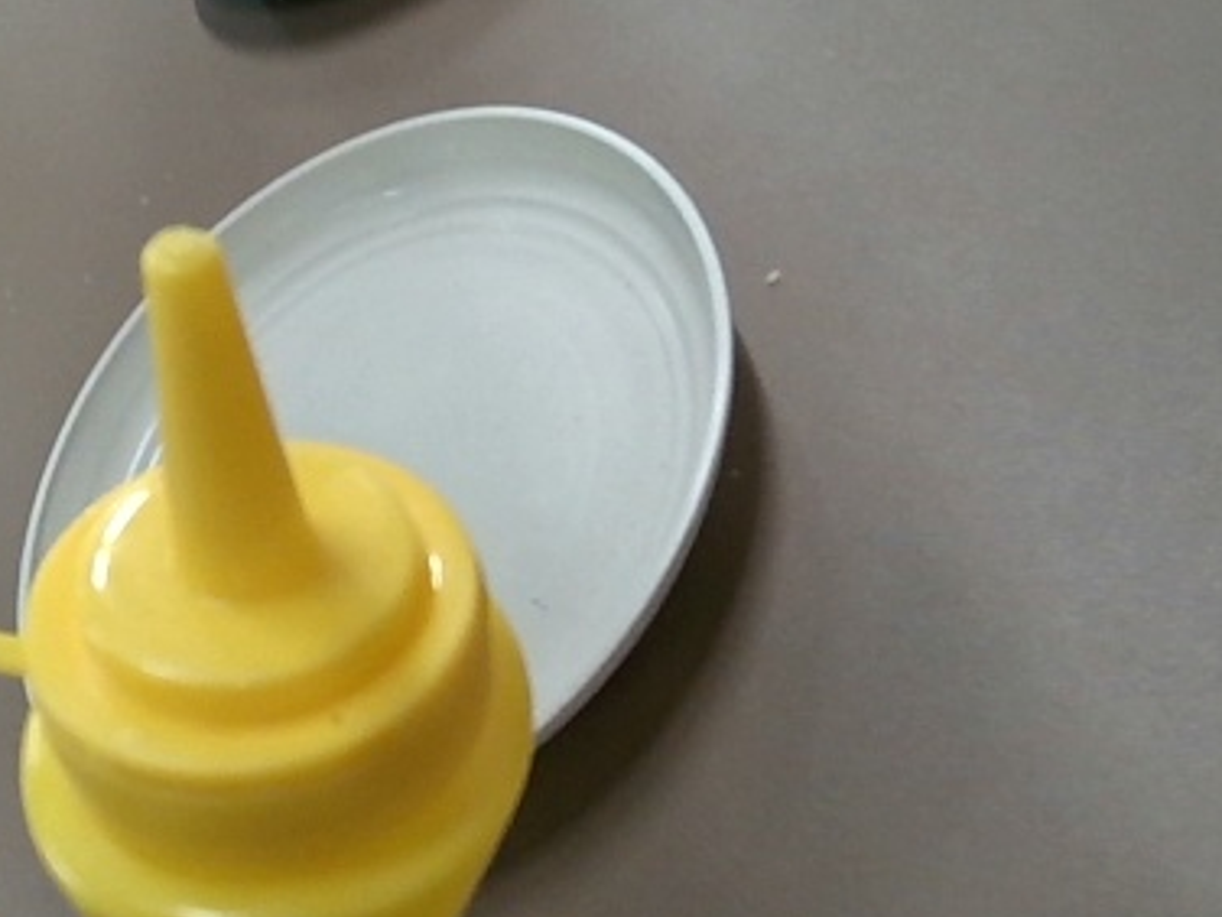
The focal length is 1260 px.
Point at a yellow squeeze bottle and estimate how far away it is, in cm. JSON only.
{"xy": [274, 664], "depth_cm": 8.9}
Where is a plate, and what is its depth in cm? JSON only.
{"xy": [482, 291], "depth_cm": 32.3}
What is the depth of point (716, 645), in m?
0.251
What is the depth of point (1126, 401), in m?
0.231
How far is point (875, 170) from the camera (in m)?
0.284
